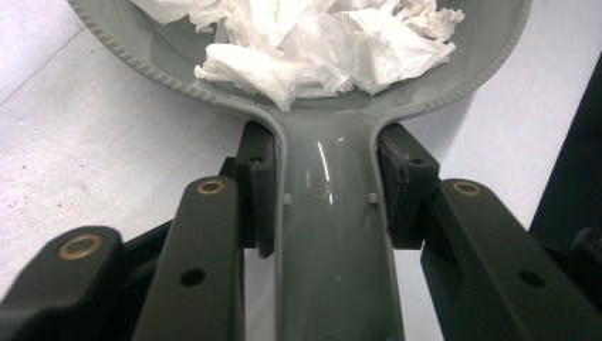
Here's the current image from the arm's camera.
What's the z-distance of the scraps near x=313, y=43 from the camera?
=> about 11.2 centimeters
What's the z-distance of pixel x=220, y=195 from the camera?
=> about 7.5 centimeters
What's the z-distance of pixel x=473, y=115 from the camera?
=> about 13.7 centimeters
